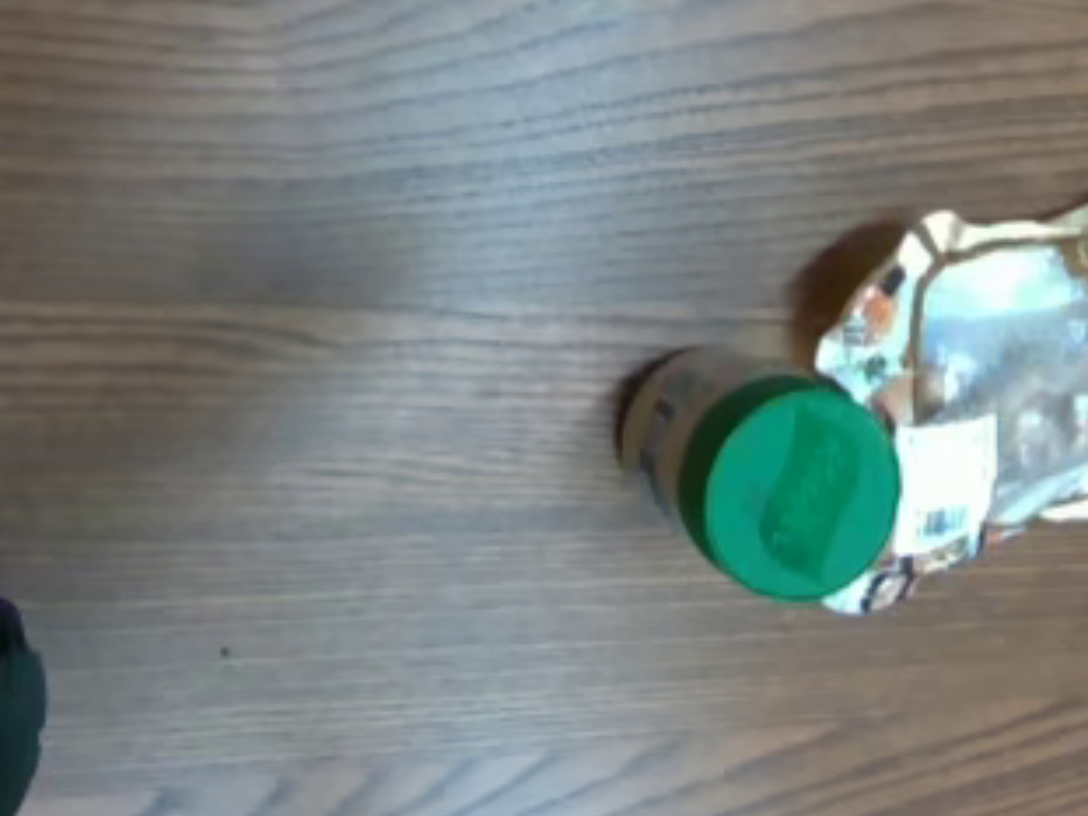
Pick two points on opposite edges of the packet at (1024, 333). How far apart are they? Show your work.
Physical size ≈ 12.3 cm
Edges: (1001, 224), (1064, 515)
Size in pixels = sqrt((1064 - 1001)^2 + (515 - 224)^2) = 298 px
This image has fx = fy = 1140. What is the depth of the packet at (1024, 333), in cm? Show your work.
Distance from the camera = focal length * physical size / size in pixels = 1140 * 12.3 / 298 = 47.1 cm
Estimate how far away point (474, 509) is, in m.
0.398
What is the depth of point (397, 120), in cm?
37.9
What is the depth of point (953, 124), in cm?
44.1
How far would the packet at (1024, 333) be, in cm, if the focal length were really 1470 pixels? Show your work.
Distance from the camera = focal length * physical size / size in pixels = 1470 * 12.3 / 298 = 60.7 cm
